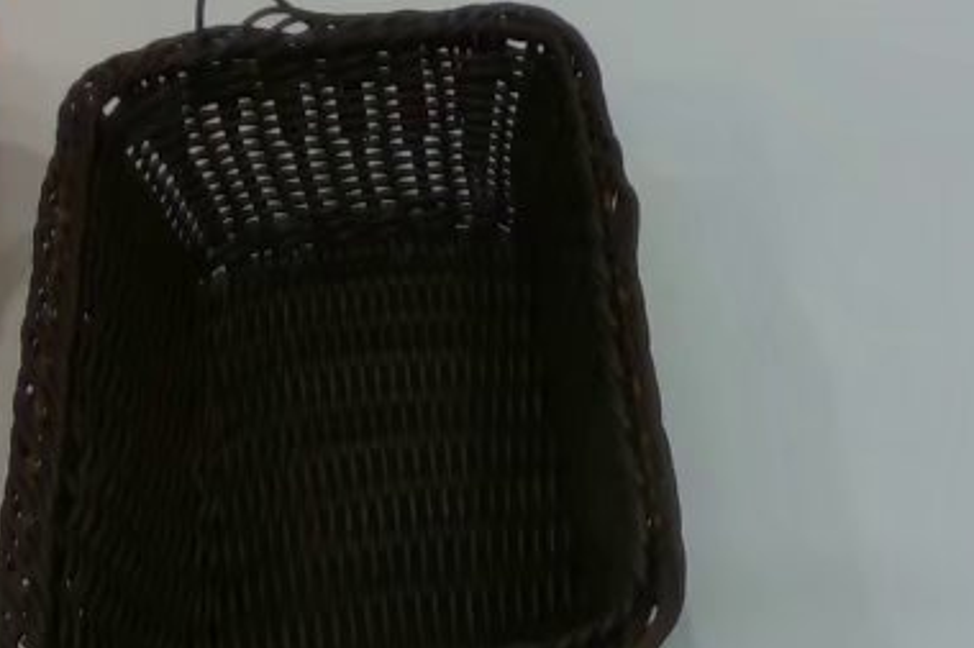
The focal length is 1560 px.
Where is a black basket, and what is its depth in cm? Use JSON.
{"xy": [349, 388], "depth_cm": 59.4}
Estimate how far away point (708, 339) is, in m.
0.609
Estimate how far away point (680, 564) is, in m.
0.436
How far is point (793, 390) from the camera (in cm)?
59.2
